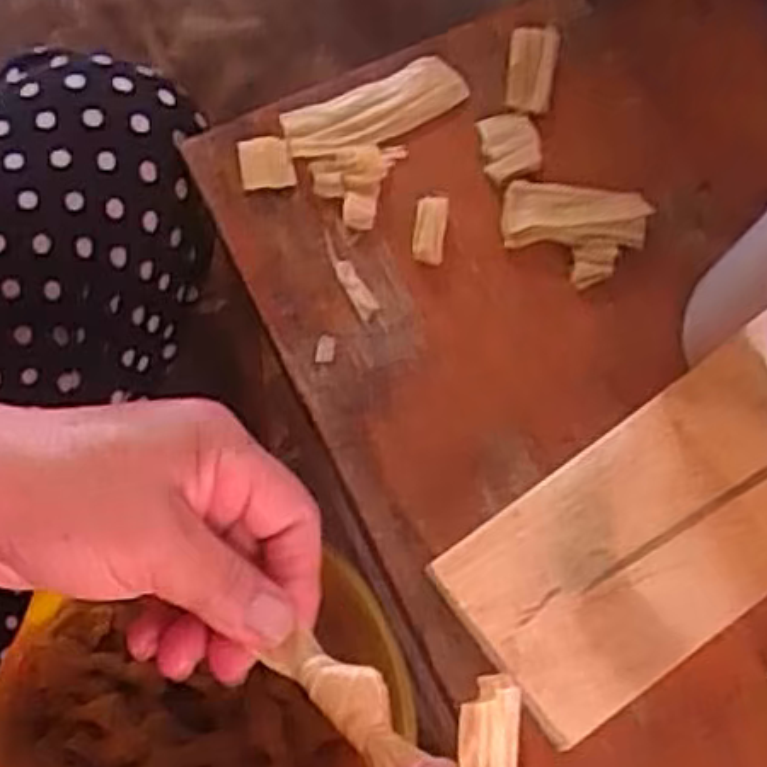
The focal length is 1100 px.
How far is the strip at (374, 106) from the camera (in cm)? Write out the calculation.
Edge pixels: (288, 146), (461, 76)
True size ≈ 7.4 cm
Size in the image = √((461 − 288)² + (146 − 76)²) = 187 px
Depth = focal length × true size ÷ size in the image = 1100 × 7.4 ÷ 187 = 43.5 cm
